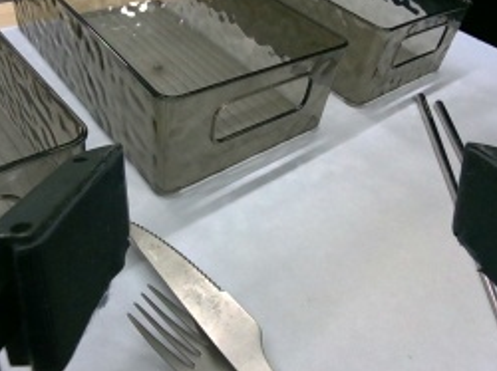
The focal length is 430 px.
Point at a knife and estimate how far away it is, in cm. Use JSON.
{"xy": [231, 328], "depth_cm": 20.0}
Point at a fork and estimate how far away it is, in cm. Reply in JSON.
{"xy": [189, 352], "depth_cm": 19.6}
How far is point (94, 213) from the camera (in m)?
0.076
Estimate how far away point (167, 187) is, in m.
0.264
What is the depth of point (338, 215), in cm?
28.0
